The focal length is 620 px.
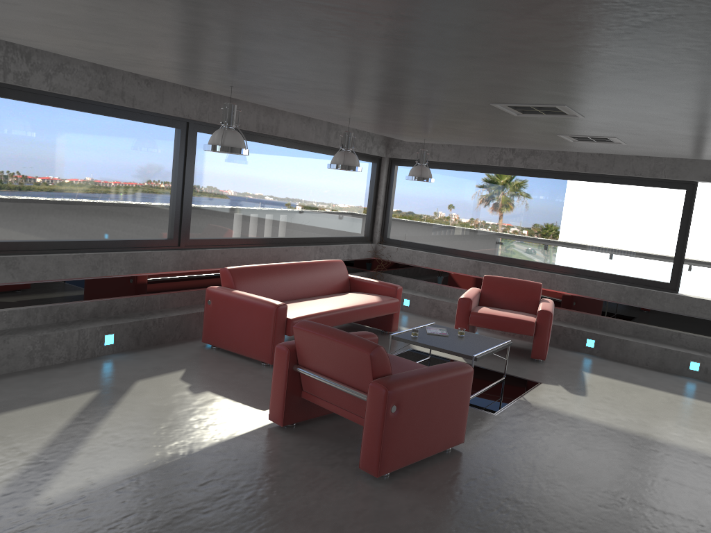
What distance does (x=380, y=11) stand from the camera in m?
2.55

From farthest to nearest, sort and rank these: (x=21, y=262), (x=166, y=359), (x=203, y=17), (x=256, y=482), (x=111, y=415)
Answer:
(x=166, y=359), (x=21, y=262), (x=111, y=415), (x=256, y=482), (x=203, y=17)

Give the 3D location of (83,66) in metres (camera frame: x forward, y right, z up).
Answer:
(5.76, -2.54, 1.88)

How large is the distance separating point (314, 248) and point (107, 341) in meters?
3.76

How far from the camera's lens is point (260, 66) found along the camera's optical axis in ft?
13.5

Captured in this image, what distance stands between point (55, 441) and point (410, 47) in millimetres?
3406

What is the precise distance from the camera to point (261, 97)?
577 cm

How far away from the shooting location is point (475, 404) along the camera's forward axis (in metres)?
5.85

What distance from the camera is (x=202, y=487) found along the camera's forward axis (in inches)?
148

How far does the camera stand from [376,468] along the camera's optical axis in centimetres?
404

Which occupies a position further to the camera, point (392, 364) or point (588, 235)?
point (588, 235)

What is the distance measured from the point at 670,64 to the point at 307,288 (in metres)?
5.41

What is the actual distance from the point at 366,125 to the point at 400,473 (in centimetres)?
441

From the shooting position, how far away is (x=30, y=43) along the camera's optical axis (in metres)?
4.22

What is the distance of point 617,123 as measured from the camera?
492 cm

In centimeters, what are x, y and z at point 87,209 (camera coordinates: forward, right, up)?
(620, -270, 58)

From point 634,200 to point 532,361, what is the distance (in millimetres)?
2805

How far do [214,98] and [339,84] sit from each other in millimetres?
3099

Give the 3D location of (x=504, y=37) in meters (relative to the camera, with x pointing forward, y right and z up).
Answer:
(2.74, 0.66, 1.02)

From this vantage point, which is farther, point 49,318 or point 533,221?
point 533,221

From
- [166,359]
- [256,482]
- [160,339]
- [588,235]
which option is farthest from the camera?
[588,235]

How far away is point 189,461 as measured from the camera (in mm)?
4072

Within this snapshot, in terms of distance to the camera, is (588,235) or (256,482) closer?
(256,482)
